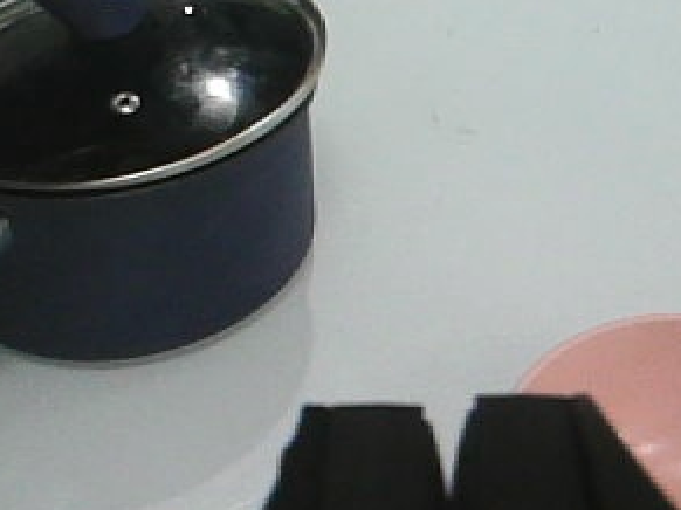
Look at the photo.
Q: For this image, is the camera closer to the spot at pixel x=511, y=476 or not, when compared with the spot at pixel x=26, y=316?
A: Yep.
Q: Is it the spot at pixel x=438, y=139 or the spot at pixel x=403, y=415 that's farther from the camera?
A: spot at pixel x=438, y=139
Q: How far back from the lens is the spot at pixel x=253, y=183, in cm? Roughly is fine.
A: 43
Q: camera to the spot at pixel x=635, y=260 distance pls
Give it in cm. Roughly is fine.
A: 50
